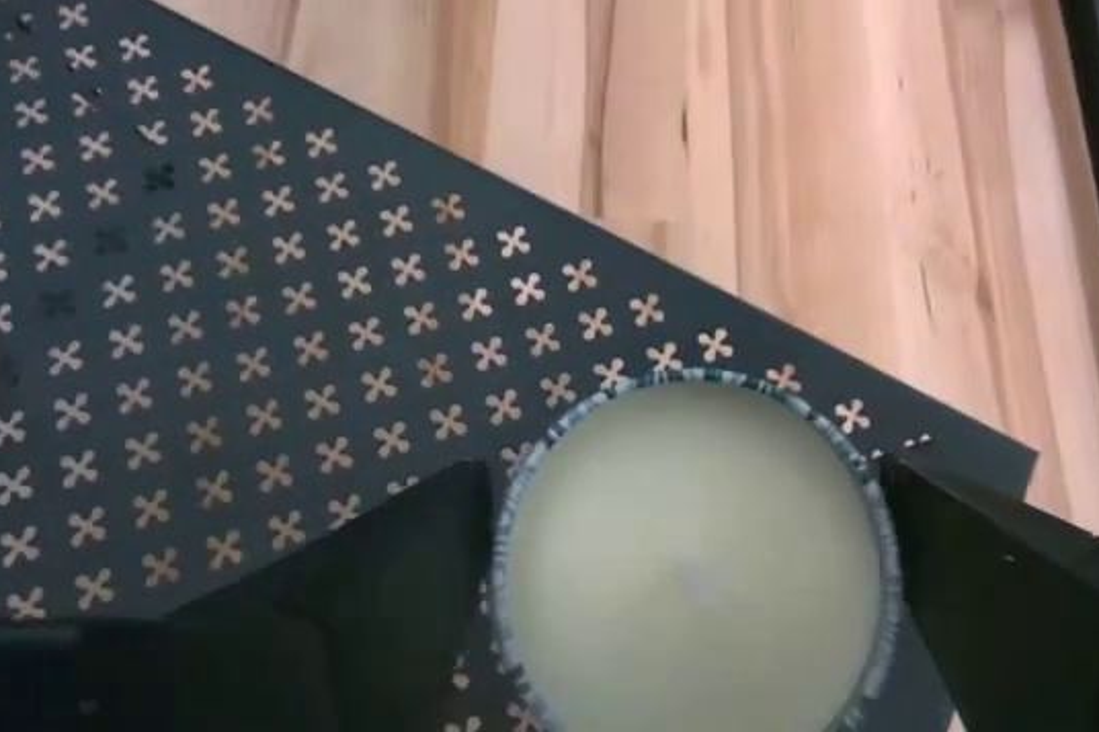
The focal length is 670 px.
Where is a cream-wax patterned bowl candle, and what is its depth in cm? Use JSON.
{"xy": [692, 552], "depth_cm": 9.5}
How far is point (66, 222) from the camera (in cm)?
13.6
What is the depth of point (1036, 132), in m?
0.328
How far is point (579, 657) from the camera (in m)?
0.090
